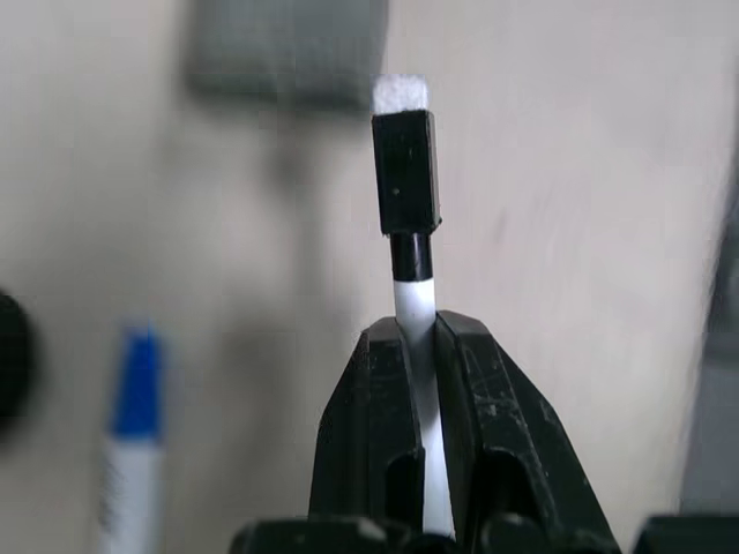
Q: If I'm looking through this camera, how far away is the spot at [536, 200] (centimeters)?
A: 16.5 cm
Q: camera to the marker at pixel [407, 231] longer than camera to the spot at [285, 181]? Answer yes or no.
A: no
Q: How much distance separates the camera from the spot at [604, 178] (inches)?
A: 6.6 in
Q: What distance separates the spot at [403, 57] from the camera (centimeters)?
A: 16.5 cm
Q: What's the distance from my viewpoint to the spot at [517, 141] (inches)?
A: 6.6 in
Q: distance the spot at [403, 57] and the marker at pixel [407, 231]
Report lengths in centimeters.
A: 10.4 cm
